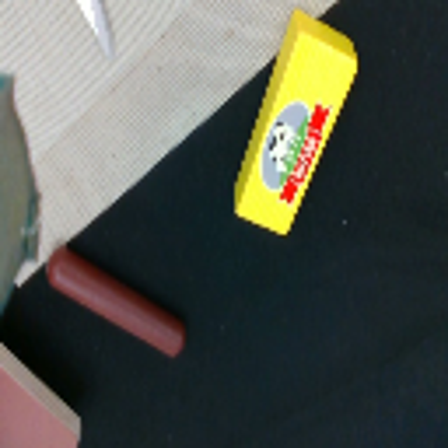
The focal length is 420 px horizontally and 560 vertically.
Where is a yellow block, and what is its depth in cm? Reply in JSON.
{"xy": [316, 64], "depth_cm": 21.5}
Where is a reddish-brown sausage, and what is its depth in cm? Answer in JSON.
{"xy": [71, 274], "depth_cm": 28.9}
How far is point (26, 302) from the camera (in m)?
0.315
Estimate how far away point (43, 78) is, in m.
0.241
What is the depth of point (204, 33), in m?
0.228
